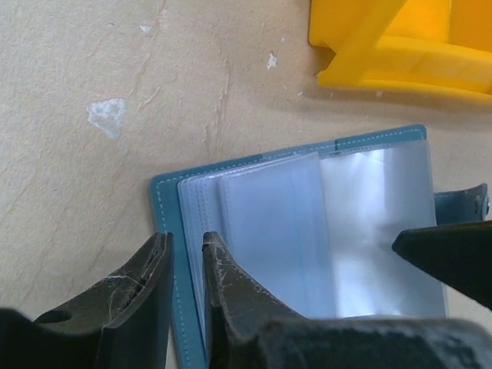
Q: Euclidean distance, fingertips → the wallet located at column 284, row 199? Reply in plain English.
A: 6.7cm from the fingertips.
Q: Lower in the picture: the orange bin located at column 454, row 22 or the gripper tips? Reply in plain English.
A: The gripper tips are lower in the picture.
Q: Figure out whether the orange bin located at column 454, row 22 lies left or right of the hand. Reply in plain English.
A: That's right.
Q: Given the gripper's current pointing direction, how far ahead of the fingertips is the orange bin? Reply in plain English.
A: Roughly 14.3cm ahead of the tips.
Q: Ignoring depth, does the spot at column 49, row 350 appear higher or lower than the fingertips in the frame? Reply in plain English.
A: In the frame, the spot at column 49, row 350 appears lower than the fingertips.
